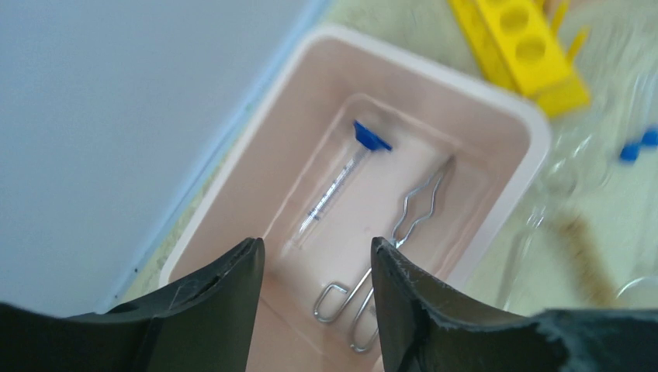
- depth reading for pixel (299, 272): 404 millimeters
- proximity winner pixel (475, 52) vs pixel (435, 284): Pixel (435, 284)
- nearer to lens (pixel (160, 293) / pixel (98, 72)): Pixel (160, 293)
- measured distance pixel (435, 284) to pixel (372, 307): 296 millimeters
